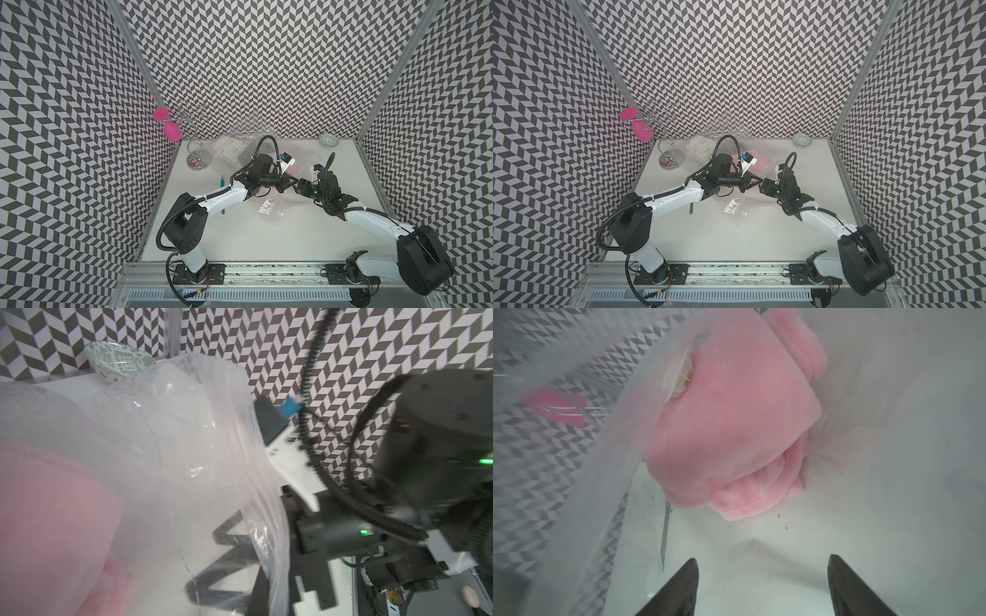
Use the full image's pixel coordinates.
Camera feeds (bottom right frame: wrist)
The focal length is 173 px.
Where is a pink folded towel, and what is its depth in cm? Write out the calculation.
Pixel: (732, 415)
Opposite edges: (681, 394), (809, 427)
Size in the image = √((809 − 681)² + (427 − 394)²) = 132 px
Physical size ≈ 12.4 cm
Depth = focal length × physical size ÷ size in the image = 173 × 12.4 ÷ 132 = 16.3 cm
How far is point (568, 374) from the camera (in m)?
0.546
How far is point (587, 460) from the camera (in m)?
0.453
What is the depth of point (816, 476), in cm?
20.2
